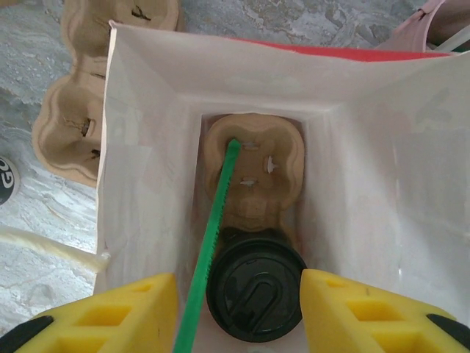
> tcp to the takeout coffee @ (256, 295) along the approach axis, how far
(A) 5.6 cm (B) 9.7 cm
(B) 9.7 cm
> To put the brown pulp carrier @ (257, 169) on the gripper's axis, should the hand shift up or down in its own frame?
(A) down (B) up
(A) down
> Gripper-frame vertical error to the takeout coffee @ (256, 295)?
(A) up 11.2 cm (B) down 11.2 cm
(B) down 11.2 cm
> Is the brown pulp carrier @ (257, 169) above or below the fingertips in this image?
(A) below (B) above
(B) above
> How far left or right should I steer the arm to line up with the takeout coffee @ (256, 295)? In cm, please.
right 1.6 cm
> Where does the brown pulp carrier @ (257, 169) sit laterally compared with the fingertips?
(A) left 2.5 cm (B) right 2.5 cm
(B) right 2.5 cm
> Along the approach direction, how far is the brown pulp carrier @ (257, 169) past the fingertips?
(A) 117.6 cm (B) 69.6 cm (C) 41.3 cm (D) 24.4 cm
(D) 24.4 cm
